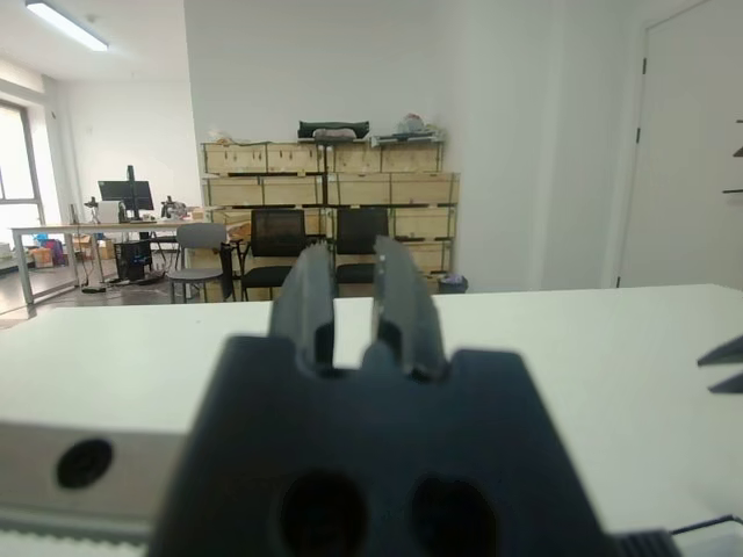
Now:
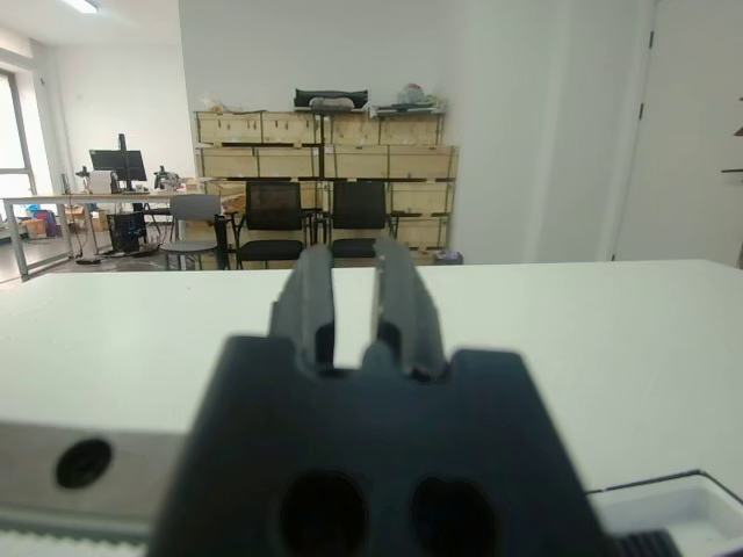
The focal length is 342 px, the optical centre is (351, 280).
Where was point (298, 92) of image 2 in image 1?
[302, 124]
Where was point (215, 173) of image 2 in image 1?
[221, 202]
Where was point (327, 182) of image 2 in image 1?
[331, 209]
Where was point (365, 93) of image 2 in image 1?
[366, 124]
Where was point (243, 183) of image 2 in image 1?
[248, 212]
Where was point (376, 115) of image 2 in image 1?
[378, 144]
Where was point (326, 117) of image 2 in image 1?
[329, 147]
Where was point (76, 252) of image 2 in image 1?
[81, 281]
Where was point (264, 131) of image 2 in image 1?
[268, 161]
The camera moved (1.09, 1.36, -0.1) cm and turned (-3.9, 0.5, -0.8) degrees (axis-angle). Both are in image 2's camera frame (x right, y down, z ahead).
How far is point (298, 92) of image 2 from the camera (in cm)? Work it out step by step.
In image 1: (302, 124)
Lens distortion: small
With the camera's turn undone = (302, 124) rotated by (3.9, -0.5, 0.8) degrees = (300, 94)
Disparity in x = 300 - 298 = 2 px, too small to triangulate
Depth by eye ≈ 282.7 cm
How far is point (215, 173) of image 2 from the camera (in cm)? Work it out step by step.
In image 1: (221, 202)
Lens distortion: small
With the camera's turn undone = (221, 202) rotated by (3.9, -0.5, 0.8) degrees = (216, 175)
Disparity in y = 175 - 173 = 2 px, too small to triangulate
Depth by eye ≈ 304.8 cm
